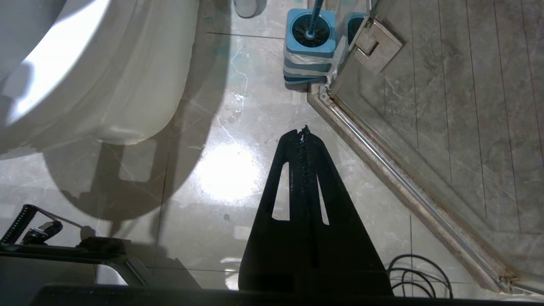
The camera is separated from the toilet brush at (313, 21) by 21.1 inches.
The segment joining the surface at (265, 86) and the toilet brush at (313, 21) has a length of 8.7 inches.
The extra depth of the surface at (349, 109) over the surface at (97, 90) is 10.6 inches.
The distance between the lens and the surface at (154, 170) is 25.7 inches.
Looking through the camera, the surface at (265, 86) is about 28.3 inches away.
The camera's distance to the surface at (97, 144) comes out to 25.7 inches.
